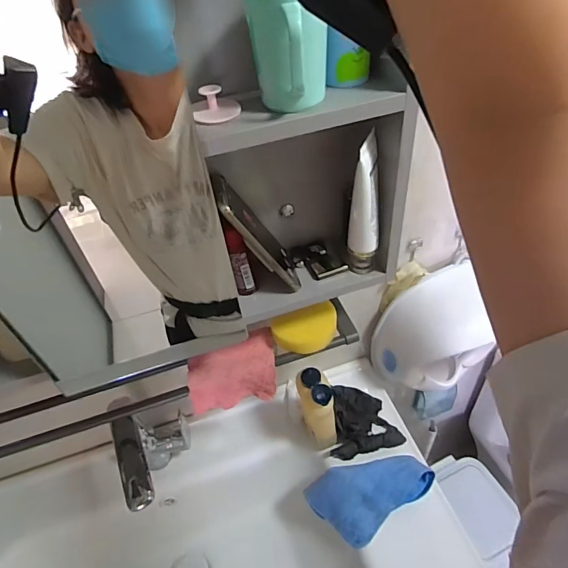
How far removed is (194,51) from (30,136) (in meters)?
0.357

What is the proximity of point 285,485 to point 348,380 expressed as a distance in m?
0.253

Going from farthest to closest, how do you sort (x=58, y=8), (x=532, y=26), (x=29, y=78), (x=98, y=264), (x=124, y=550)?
(x=98, y=264) → (x=124, y=550) → (x=58, y=8) → (x=29, y=78) → (x=532, y=26)

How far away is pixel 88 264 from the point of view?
2.365 metres

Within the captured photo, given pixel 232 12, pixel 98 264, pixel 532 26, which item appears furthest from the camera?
pixel 98 264

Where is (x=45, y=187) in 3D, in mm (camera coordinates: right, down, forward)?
(-342, -138, 584)

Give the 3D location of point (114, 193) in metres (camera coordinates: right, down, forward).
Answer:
(-0.289, -0.154, 0.692)

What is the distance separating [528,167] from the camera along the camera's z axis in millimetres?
150

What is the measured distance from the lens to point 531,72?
0.143 m

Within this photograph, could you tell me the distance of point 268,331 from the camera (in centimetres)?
62.6

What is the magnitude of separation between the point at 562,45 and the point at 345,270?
416 millimetres

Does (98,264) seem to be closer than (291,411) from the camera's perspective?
No

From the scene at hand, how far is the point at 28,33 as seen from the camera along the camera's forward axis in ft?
1.976

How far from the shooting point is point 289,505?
82.8 cm

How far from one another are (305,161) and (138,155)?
0.316 m

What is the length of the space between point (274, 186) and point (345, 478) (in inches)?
19.93

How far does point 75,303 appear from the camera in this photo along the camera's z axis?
1.818m

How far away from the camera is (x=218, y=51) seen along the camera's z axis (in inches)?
15.46

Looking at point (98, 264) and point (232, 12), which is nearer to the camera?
point (232, 12)

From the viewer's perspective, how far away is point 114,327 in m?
2.454

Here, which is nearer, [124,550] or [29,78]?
[29,78]

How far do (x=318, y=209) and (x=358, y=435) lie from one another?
17.43 inches

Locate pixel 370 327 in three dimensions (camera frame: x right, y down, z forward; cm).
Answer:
(17.6, 8.9, 83.1)
